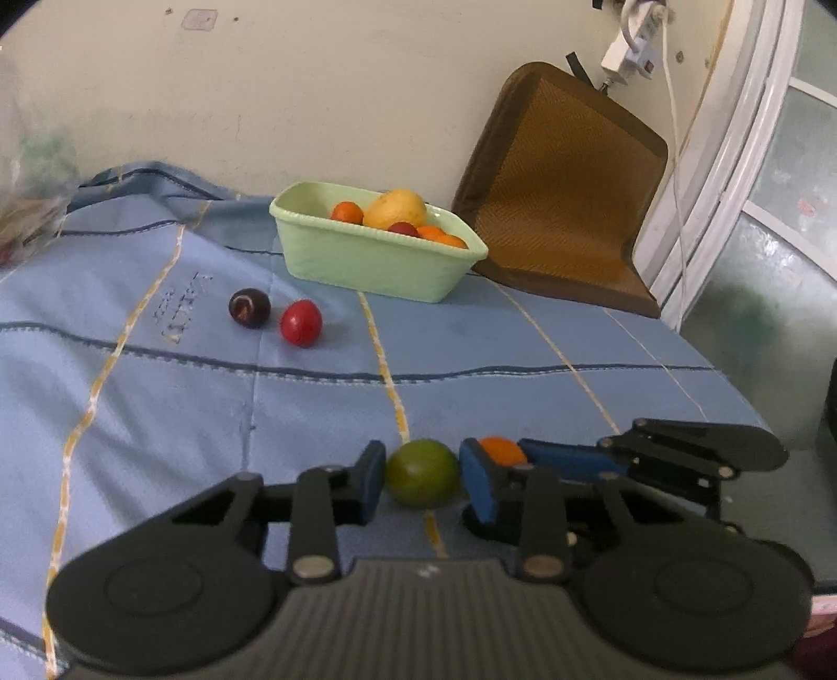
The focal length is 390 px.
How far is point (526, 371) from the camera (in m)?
0.27
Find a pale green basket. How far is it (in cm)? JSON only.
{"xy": [366, 262], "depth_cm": 27.8}
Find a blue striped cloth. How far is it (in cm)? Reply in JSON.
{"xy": [523, 356], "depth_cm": 29.3}
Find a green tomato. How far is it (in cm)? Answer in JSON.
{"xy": [422, 472], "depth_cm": 14.6}
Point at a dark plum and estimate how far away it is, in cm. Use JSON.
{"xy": [250, 307], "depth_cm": 21.0}
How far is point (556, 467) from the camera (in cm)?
17.7
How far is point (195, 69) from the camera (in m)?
0.26
